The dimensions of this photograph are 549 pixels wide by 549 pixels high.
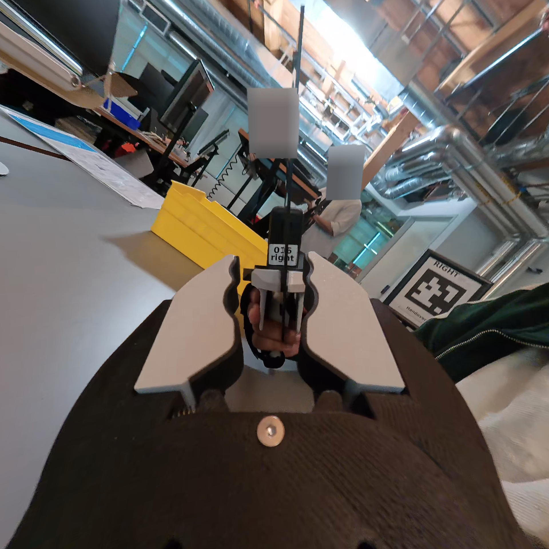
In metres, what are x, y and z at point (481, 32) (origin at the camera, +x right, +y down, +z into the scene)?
(1.959, -2.286, 2.178)

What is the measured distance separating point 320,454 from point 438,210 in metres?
4.179

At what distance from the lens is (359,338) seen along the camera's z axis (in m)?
0.076

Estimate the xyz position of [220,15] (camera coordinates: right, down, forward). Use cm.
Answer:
(-88.0, -419.0, 372.3)

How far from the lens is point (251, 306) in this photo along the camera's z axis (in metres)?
0.239

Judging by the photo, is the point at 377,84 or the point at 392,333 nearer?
the point at 392,333

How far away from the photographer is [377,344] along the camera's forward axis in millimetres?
74

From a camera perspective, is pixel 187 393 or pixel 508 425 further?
pixel 508 425

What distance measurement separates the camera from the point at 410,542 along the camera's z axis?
37 mm

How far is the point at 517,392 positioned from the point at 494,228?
3537 millimetres

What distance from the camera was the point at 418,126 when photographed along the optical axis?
9.496 ft

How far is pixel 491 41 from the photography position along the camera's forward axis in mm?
2048

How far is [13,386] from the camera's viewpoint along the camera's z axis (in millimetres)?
126

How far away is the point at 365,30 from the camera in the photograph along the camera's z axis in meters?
2.056

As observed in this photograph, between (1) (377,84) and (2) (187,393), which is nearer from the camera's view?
(2) (187,393)

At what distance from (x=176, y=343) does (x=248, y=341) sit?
0.245m

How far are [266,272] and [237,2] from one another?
5.935 m
